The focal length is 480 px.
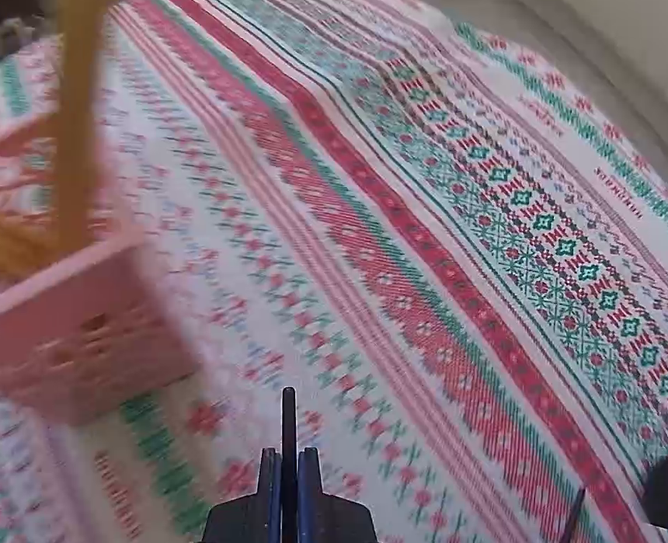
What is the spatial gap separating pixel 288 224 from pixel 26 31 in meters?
0.552

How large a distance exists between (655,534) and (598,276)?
137 mm

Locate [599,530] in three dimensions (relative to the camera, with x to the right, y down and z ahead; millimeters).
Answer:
(124, 110, 169)

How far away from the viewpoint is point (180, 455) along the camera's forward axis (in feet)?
0.595

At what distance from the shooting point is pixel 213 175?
0.825 ft

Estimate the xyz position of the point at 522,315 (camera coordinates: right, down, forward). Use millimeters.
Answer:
(92, 19, 220)

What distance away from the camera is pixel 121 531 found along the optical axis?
0.163m

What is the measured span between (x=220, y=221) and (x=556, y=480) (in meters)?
0.203

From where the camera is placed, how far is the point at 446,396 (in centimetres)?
19.8

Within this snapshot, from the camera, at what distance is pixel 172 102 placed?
27.6cm

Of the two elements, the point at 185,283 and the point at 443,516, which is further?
the point at 185,283

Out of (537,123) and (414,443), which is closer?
(414,443)

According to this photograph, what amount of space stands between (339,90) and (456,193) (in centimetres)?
9.5

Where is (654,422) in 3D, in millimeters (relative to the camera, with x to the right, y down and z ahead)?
(164, 68, 194)

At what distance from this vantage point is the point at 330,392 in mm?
198

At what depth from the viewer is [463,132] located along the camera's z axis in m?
0.278

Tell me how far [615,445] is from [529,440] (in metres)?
0.049

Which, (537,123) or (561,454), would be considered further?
(537,123)

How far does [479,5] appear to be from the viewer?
854 mm

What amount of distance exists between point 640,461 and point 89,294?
0.242 meters

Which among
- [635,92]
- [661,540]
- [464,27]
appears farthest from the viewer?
[635,92]

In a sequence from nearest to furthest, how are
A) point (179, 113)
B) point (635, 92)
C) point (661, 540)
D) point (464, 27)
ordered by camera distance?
point (661, 540) < point (179, 113) < point (464, 27) < point (635, 92)

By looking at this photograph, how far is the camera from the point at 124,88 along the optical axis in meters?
0.285
